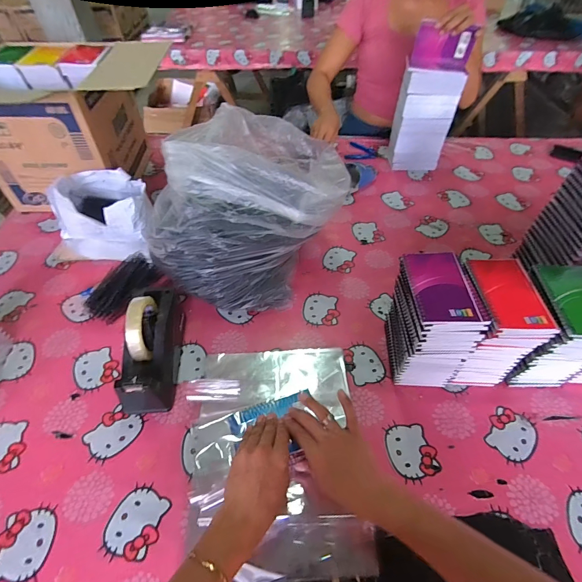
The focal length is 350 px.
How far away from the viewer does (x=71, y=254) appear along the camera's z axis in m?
0.87

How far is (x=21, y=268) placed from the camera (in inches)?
31.92

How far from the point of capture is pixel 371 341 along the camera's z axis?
0.69m

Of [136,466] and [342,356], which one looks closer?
[136,466]

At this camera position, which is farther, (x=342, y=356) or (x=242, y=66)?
(x=242, y=66)

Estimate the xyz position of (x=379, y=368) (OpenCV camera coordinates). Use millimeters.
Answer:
(165, 143, 646)

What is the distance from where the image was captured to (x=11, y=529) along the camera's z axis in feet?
1.58

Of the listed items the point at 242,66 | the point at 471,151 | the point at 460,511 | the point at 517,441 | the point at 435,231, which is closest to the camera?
the point at 460,511

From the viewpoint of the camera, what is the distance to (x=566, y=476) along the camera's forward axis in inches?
21.35

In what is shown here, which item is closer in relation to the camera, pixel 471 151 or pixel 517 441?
pixel 517 441

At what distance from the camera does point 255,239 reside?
64.9cm

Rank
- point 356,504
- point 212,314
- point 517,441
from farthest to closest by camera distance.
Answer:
point 212,314, point 517,441, point 356,504

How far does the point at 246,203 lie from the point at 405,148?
0.65 meters

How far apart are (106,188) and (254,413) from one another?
27.29 inches

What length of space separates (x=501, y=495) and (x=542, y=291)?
312 mm

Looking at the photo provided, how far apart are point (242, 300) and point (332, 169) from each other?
0.32 metres

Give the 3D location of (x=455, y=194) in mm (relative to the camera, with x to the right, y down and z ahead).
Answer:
(477, -281, 1008)

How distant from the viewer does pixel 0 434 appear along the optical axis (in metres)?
0.57

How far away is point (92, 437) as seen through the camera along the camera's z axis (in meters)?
0.56

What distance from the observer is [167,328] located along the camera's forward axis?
59.4 cm

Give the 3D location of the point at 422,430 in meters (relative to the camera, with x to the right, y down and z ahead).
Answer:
(0.218, 0.231, 0.577)

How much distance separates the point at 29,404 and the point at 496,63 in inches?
102.38

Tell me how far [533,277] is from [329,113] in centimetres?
73.4
